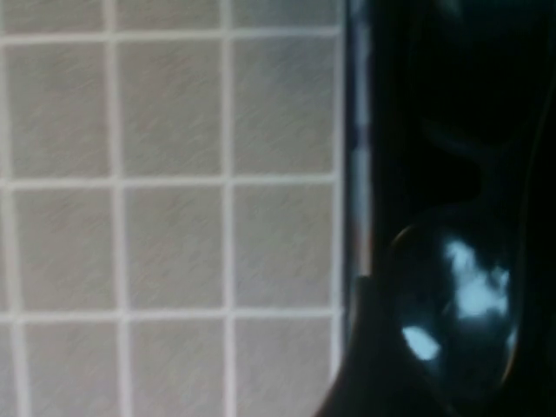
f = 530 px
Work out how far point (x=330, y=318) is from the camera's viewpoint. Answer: The depth is 0.200 m.
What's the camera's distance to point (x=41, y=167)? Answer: Looks like 0.192 m.
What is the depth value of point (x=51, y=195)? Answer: About 0.194 m from the camera.
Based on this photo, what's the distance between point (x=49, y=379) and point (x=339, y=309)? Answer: ~0.115 m
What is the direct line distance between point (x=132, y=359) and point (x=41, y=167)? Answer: I'd say 0.080 m.
